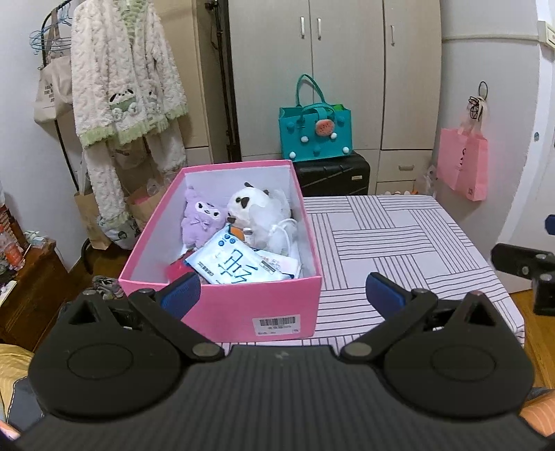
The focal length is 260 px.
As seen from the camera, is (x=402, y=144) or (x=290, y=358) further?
(x=402, y=144)

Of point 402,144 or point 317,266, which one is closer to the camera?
point 317,266

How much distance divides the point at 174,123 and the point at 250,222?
944mm

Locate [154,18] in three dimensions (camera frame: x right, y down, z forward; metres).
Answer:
(-0.511, -0.808, 0.732)

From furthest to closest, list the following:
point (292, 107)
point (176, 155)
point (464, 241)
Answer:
point (176, 155), point (292, 107), point (464, 241)

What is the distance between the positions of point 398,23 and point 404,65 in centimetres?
21.6

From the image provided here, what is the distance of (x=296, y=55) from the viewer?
0.926 m

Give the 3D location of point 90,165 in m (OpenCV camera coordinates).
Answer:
(-0.644, -0.171, 0.701)

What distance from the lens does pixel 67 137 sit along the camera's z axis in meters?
0.961

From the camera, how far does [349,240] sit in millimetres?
423

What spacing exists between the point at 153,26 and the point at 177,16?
6.87 inches

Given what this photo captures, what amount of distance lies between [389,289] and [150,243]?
0.283 m

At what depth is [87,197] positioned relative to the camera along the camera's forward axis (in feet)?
3.386

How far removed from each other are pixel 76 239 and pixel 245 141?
1082mm

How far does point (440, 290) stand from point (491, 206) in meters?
0.778

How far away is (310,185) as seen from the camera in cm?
101.2

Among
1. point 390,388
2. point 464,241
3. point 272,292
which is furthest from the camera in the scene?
point 464,241

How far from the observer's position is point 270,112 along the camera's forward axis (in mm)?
1054

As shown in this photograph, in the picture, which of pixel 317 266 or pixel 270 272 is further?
pixel 270 272

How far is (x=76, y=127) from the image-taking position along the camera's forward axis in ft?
1.876

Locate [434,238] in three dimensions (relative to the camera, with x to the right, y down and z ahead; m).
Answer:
(0.282, 0.042, 0.408)

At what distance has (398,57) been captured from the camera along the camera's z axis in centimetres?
93.0

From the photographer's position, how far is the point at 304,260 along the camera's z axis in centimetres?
33.3
